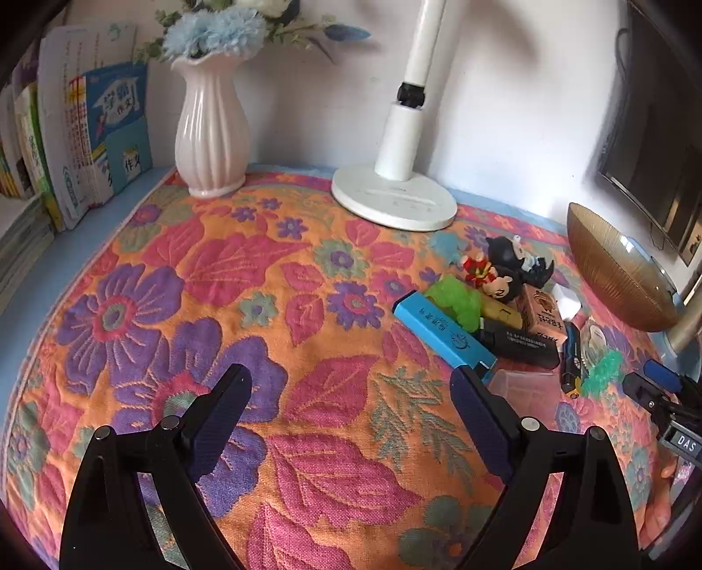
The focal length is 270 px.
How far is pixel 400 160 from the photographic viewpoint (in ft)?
1.00

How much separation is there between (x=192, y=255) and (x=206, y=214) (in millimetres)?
69

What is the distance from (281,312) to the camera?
0.565 ft

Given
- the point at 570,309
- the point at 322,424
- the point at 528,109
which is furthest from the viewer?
the point at 528,109

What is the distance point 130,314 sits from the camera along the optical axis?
0.14 m

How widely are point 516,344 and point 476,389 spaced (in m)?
0.11

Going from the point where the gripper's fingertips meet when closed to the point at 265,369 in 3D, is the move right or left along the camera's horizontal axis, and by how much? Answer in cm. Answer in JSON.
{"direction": "left", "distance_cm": 4.6}

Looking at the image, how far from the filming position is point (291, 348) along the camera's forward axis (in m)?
0.15

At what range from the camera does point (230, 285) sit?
0.589 ft

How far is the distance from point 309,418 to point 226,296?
0.10 meters

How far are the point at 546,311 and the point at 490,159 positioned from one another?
1.047 feet

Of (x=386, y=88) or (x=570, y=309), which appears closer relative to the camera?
(x=570, y=309)

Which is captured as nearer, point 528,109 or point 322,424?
point 322,424

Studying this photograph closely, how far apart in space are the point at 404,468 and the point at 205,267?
190 mm

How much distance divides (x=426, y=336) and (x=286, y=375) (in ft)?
0.30

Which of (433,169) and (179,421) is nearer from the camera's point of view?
(179,421)

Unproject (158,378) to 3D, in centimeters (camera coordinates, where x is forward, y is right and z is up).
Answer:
(11.9, -10.7, -4.8)

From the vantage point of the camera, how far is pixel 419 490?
0.345 ft

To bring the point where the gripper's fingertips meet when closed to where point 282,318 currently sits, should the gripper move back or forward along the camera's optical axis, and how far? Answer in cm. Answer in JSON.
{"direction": "forward", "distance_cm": 3.9}

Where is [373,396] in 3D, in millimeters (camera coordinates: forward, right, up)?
(142, 14, -58)

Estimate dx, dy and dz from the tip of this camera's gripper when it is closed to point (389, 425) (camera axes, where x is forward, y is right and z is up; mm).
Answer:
(0, 22, -36)

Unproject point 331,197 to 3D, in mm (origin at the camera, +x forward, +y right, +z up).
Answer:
(294, -19, 109)

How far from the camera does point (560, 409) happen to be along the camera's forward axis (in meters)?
0.14

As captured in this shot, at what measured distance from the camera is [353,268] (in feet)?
0.71

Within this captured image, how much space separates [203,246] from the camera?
203 mm

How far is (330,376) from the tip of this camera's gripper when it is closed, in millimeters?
23

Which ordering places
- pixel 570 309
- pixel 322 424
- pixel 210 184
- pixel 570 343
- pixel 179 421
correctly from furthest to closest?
pixel 210 184 → pixel 570 309 → pixel 570 343 → pixel 322 424 → pixel 179 421
